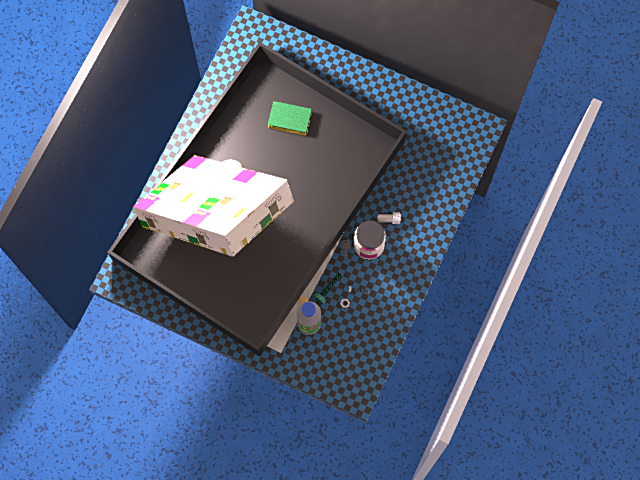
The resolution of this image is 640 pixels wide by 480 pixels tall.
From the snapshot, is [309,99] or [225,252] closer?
[225,252]

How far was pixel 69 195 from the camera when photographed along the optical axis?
127.23 inches

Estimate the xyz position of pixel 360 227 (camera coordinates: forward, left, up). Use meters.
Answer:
(2.988, -0.089, 0.027)

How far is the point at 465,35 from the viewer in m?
2.995

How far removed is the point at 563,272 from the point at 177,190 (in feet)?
4.407

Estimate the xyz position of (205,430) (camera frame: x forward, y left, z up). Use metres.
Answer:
(3.729, 0.314, -0.522)

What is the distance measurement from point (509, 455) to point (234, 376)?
0.784 metres

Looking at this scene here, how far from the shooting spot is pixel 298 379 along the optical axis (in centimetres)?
299.3

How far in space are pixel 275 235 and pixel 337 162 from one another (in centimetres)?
22.4

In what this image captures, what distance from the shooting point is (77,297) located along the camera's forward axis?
144.88 inches

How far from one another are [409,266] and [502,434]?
866 millimetres

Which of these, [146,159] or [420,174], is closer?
[420,174]

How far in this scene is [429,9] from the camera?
295.8cm

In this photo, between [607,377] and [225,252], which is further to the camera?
[607,377]

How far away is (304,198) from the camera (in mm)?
3102

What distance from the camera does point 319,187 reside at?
3.109 m

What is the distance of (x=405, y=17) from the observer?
305.0cm
